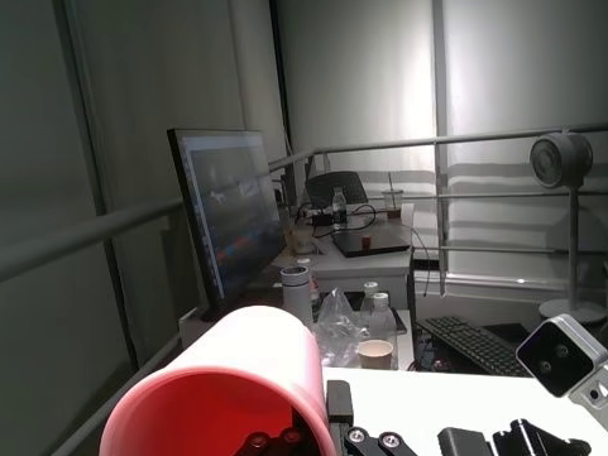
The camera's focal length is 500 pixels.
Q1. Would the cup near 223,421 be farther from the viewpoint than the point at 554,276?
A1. Nope.

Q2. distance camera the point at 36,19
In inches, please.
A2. 43 in.

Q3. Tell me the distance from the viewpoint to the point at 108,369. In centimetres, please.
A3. 122 cm.

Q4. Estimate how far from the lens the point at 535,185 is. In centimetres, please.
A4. 281 cm.

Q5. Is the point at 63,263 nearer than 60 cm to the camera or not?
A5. Nope.

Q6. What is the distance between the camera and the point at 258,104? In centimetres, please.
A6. 266 cm.

